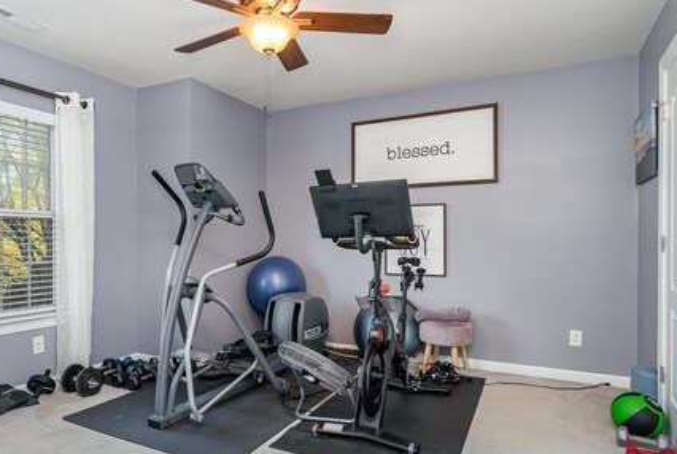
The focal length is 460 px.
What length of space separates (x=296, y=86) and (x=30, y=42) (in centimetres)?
224

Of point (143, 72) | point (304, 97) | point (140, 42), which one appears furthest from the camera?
point (304, 97)

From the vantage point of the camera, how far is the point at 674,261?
112 inches

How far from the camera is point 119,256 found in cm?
405

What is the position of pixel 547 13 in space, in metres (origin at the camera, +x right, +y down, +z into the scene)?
(1.32, -1.38, 3.24)

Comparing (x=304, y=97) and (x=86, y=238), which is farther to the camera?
(x=304, y=97)

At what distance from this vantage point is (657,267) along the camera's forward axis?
332 cm

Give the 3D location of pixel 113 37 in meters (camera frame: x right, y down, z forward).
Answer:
(-1.64, -1.38, 3.21)

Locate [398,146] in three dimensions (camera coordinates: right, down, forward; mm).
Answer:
(553, -785, 4697)

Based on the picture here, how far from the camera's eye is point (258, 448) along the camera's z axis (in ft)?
8.24

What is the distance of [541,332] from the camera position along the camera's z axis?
4196mm

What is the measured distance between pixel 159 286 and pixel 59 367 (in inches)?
42.5

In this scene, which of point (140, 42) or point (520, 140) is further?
point (520, 140)

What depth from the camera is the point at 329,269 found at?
497cm

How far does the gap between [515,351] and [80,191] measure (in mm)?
3917

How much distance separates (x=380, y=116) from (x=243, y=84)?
4.60 feet

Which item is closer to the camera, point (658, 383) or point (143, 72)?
point (658, 383)

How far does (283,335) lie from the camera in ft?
12.9

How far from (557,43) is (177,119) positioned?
10.3 feet

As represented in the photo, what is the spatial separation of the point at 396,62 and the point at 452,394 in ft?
8.72

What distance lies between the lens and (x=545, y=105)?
4.26 metres

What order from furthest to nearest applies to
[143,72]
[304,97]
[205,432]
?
[304,97] > [143,72] > [205,432]

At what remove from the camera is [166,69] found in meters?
3.87
